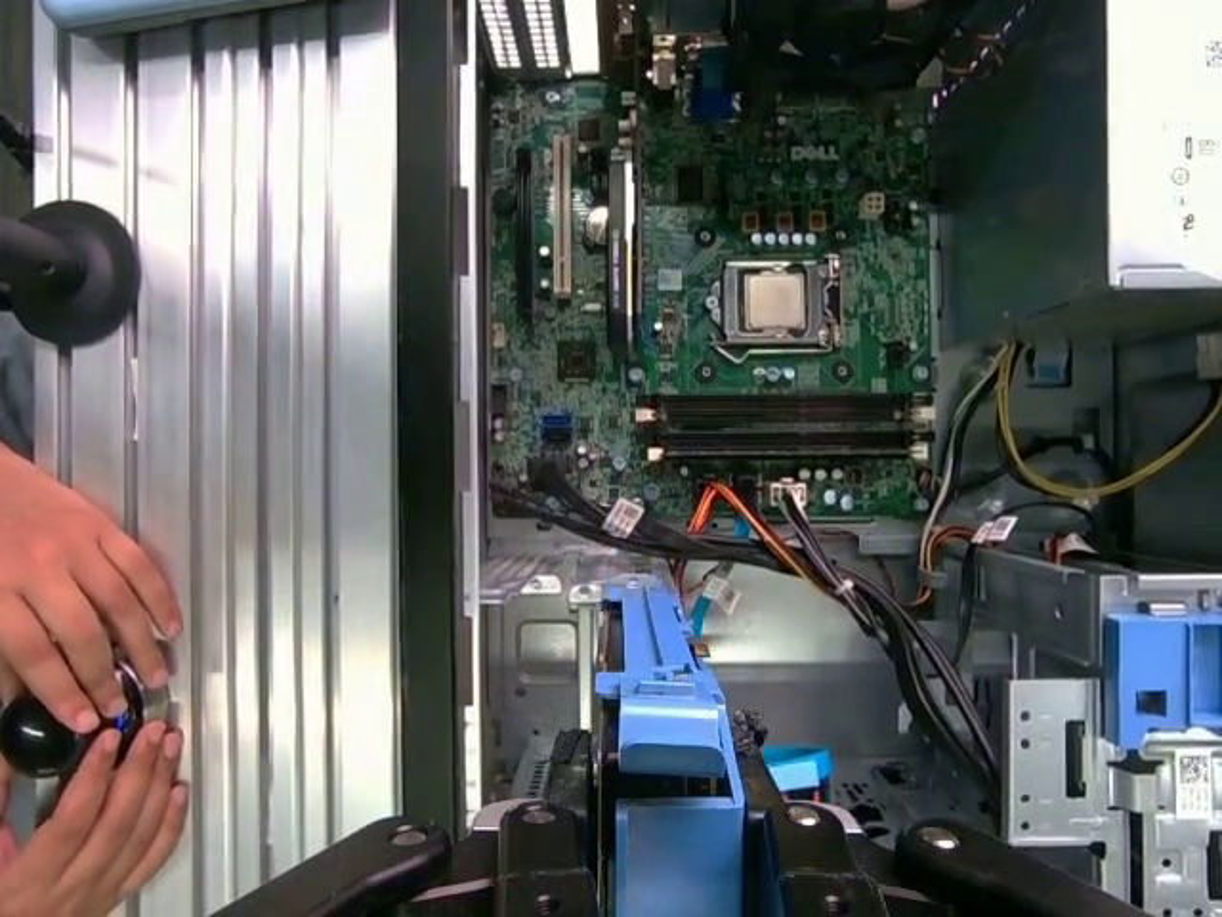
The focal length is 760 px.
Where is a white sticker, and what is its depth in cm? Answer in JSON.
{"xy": [1190, 782], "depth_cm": 26.9}
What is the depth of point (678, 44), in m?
0.386
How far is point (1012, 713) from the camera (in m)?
0.270
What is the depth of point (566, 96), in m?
0.418
